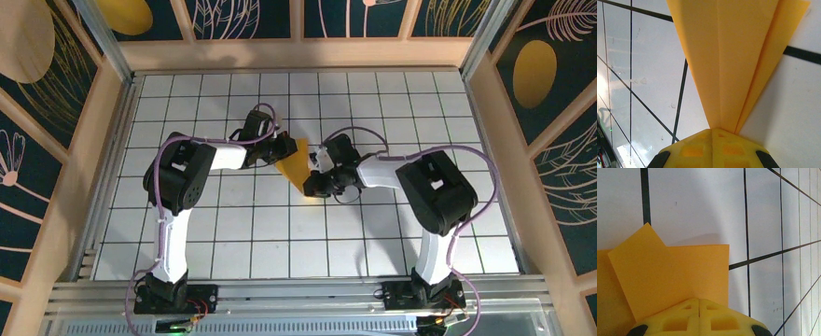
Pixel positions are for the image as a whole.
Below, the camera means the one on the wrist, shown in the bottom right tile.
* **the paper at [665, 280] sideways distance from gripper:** 1.4 centimeters left
